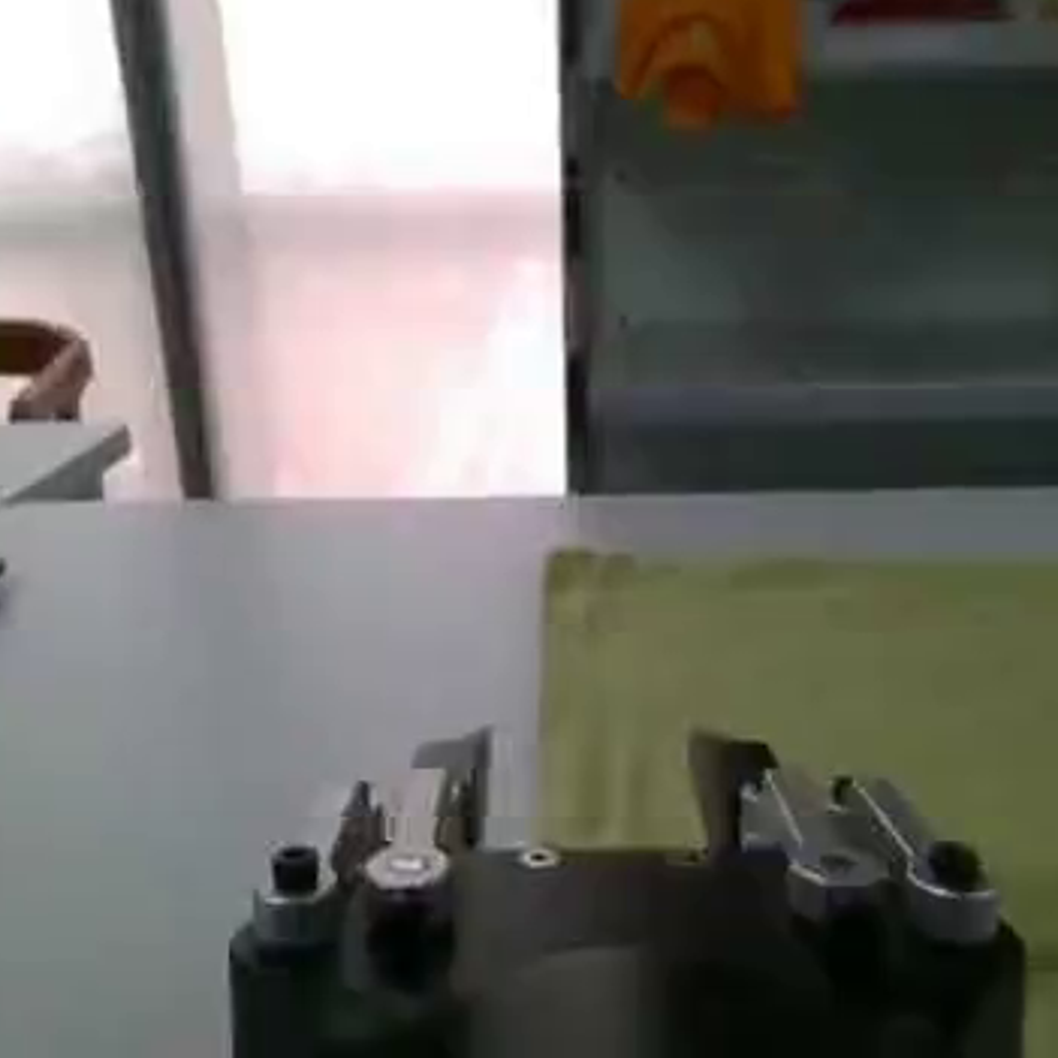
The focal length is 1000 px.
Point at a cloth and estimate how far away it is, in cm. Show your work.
Location: (706, 16)
Edges: (619, 46), (800, 46)
Size in pixels = 800 − 619 = 181 px
Real size ≈ 18.0 cm
Depth = focal length × real size ÷ size in pixels = 1000 × 18.0 ÷ 181 = 99.4 cm
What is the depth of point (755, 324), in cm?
142.3
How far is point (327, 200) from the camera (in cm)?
164.7
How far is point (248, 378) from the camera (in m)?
1.76
